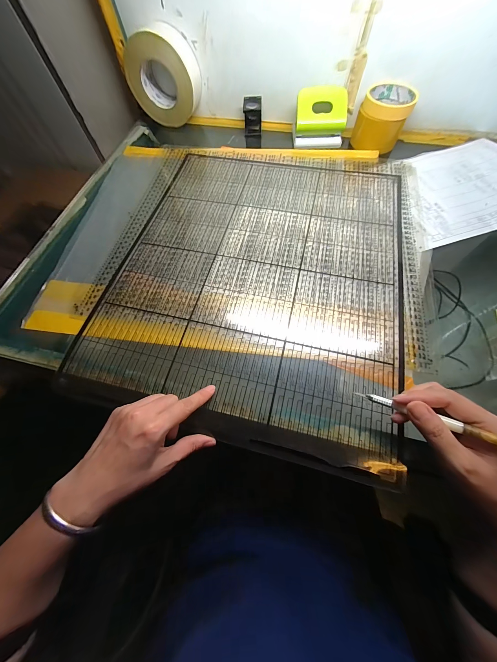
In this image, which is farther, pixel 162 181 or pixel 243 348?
pixel 162 181

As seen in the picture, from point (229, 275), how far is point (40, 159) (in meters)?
1.101

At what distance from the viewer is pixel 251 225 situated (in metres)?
0.399

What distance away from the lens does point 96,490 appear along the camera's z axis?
0.203m

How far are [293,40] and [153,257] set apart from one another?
490 mm

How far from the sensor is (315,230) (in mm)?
390

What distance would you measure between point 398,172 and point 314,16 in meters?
0.302

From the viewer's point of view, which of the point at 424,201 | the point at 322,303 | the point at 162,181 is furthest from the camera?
the point at 162,181

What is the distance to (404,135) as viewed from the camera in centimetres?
50.3

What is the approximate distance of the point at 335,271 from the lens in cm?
35.1

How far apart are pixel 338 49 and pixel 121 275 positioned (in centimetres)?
57.1

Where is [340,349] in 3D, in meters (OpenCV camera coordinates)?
(0.118, 0.023, 0.296)

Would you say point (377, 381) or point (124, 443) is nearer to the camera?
point (124, 443)

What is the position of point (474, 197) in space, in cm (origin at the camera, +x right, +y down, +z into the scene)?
(41.0, -24.3, 41.9)

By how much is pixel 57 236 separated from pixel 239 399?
440 mm

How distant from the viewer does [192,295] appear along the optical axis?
1.121 feet

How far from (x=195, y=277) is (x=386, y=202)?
14.39 inches

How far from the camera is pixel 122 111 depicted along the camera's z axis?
2.138 ft

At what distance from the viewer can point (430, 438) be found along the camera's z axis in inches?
7.92

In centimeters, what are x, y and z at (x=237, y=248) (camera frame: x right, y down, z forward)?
(-1.8, -13.5, 37.7)

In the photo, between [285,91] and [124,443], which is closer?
[124,443]

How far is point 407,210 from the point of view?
15.76 inches

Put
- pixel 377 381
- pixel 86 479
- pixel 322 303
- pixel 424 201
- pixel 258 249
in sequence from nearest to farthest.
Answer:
pixel 86 479 → pixel 377 381 → pixel 322 303 → pixel 258 249 → pixel 424 201
